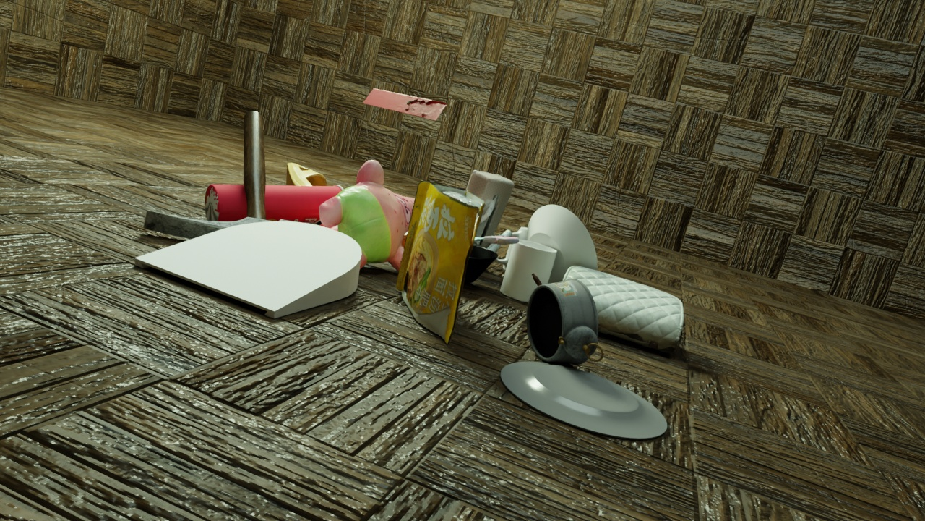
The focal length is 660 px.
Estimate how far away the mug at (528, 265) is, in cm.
113.0
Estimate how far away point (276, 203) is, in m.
1.06
